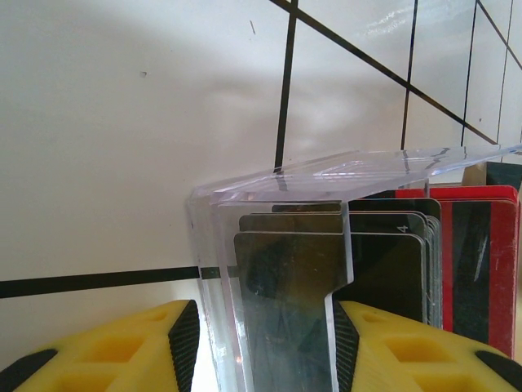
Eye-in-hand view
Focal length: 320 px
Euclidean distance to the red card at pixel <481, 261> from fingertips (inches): 3.0
